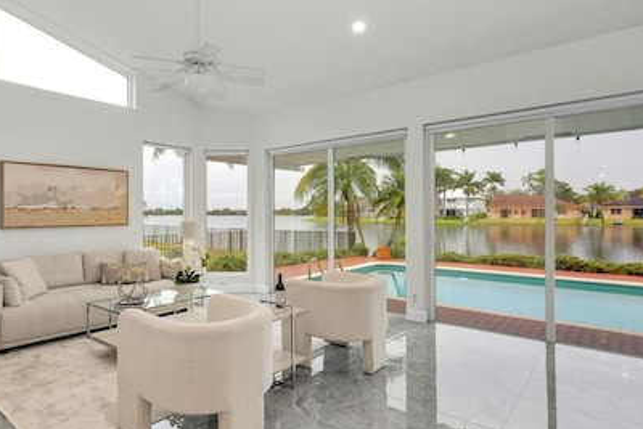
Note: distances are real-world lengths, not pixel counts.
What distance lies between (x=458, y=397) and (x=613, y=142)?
9.92ft

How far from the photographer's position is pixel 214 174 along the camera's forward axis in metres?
6.90

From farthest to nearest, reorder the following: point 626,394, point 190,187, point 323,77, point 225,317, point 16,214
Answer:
point 190,187
point 323,77
point 16,214
point 626,394
point 225,317

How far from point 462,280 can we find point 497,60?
2.51 metres

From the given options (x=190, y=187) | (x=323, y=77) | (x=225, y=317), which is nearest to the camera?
(x=225, y=317)

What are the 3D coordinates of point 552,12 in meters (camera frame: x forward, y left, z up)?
(3.98, -1.96, 1.77)

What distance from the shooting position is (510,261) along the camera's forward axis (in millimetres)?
4970

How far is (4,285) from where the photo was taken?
358 centimetres

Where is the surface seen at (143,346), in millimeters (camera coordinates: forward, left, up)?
(2124, 963, -708)

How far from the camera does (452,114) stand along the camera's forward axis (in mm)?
5095

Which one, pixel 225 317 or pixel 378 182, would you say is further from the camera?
pixel 378 182

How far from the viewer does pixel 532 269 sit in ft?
15.9

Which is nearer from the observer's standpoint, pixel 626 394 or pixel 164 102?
pixel 626 394

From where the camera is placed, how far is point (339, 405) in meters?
2.90

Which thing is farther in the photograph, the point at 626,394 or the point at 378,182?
the point at 378,182

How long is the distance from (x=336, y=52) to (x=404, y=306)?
10.9 feet

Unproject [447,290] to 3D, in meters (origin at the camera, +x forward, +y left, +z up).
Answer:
(5.34, -1.46, -0.92)

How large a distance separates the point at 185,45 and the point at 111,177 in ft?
6.67

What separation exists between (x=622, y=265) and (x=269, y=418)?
376 centimetres

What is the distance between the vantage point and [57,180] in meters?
4.77

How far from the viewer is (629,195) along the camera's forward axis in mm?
4459

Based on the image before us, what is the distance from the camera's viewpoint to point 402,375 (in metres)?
3.51

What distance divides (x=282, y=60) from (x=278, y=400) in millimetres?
3941
